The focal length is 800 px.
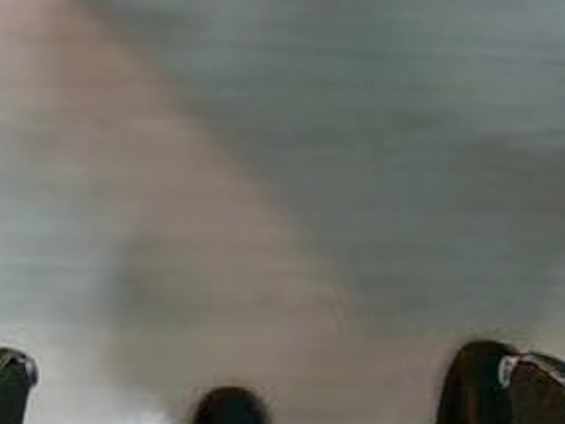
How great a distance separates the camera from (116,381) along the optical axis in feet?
2.08

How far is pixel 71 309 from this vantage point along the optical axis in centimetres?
63.4

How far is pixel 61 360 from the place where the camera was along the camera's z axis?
2.067 ft

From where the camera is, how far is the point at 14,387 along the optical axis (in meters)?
0.10
